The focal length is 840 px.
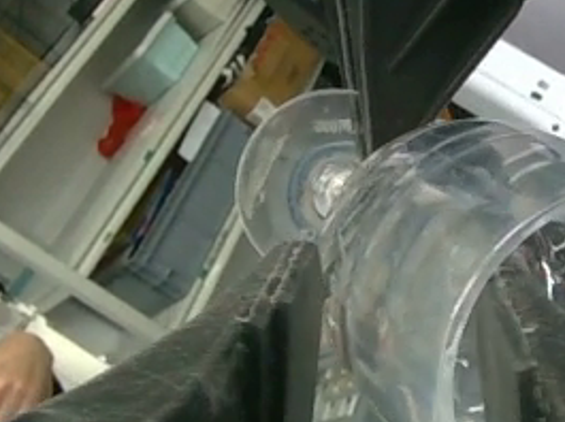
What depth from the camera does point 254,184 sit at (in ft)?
1.006

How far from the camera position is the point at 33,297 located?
2.238 meters

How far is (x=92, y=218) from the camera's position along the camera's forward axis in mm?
2380

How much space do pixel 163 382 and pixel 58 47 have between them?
2.488 m

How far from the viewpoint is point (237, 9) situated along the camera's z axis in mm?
2801

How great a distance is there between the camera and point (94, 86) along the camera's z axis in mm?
2802

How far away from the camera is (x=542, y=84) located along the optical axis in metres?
0.579

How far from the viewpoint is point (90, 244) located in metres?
2.228

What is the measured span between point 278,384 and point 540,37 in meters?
0.853

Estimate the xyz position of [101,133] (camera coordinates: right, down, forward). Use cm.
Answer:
(-56.3, -25.1, 277.0)

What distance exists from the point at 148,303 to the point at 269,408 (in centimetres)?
226.5

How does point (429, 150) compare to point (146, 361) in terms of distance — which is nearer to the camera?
point (146, 361)

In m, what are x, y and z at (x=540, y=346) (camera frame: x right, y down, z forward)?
(0.028, 0.015, 0.090)

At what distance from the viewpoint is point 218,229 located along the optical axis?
2.438 meters

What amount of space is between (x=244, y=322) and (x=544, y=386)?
0.039 meters

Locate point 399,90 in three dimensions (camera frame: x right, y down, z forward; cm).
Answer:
(4.1, -4.2, 28.9)

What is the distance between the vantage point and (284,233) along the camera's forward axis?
11.79 inches

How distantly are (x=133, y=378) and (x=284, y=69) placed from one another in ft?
8.796
